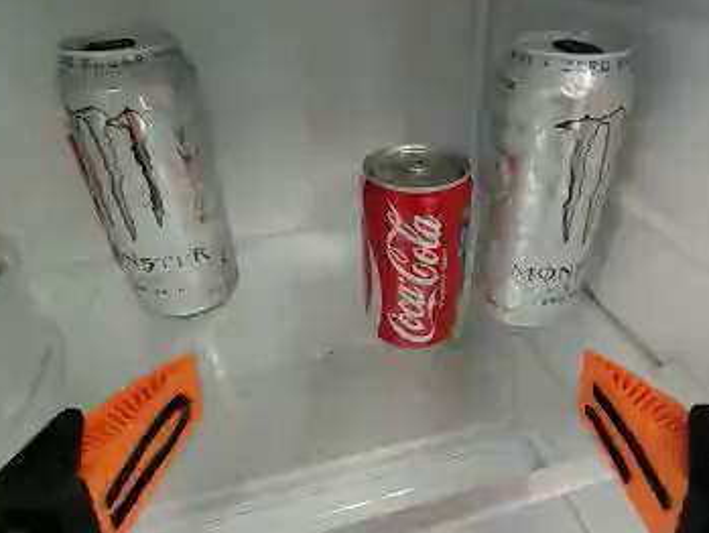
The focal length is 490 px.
Question: Is the spot at pixel column 687, row 466 farther from the camera than the spot at pixel column 640, row 47? Reply YES or NO.
Answer: NO

Question: In this picture, how far from the camera is the spot at pixel column 259, row 289?
Answer: ~433mm

Question: Which is nearest the camera out of the spot at pixel column 171, row 112 and the spot at pixel column 297, row 295?
Answer: The spot at pixel column 171, row 112

